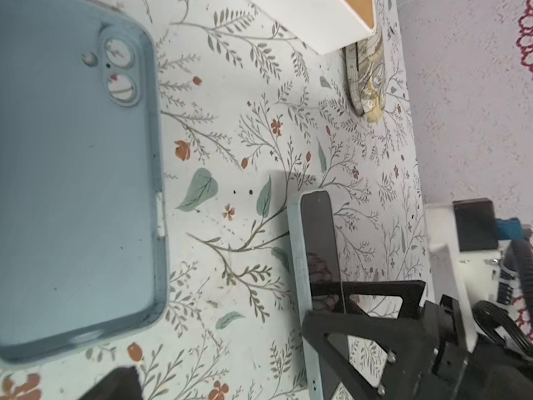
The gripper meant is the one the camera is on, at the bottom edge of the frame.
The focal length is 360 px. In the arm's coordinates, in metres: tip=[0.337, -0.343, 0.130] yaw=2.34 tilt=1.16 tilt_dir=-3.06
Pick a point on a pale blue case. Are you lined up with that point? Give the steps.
Pale blue case: pixel (71, 265)
Where the gripper would land if lowered straight down: (88, 354)
Gap right in the image ≈ -0.014 m
Gap up in the image ≈ 0.036 m
Image right, in the arm's axes = (cos(yaw), sin(yaw)) = (cos(2.34), sin(2.34)) = (-0.696, 0.718)
Image up, in the arm's axes = (-sin(yaw), cos(yaw)) = (-0.718, -0.696)
Move = gap right * image right + gap up * image up = -0.014 * (-0.696, 0.718) + 0.036 * (-0.718, -0.696) = (-0.016, -0.035) m
Target = tip + move = (0.337, -0.343) + (-0.016, -0.035) = (0.321, -0.378) m
Length of the move = sqrt((-0.016)^2 + (-0.035)^2) = 0.038 m
Lined up (within 0.02 m)? 0.038 >= 0.02, so no
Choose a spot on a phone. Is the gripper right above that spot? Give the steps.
Phone: pixel (309, 213)
Where the gripper would land if lowered straight down: (88, 354)
Gap right in the image ≈ 0.139 m
Gap up in the image ≈ 0.084 m
Image right, in the arm's axes = (cos(yaw), sin(yaw)) = (cos(2.34), sin(2.34)) = (-0.696, 0.718)
Image up, in the arm's axes = (-sin(yaw), cos(yaw)) = (-0.718, -0.696)
Move = gap right * image right + gap up * image up = 0.139 * (-0.696, 0.718) + 0.084 * (-0.718, -0.696) = (-0.157, 0.041) m
Target = tip + move = (0.337, -0.343) + (-0.157, 0.041) = (0.180, -0.302) m
Length of the move = sqrt((-0.157)^2 + 0.041^2) = 0.162 m
Lined up (within 0.02 m)? 0.162 >= 0.02, so no
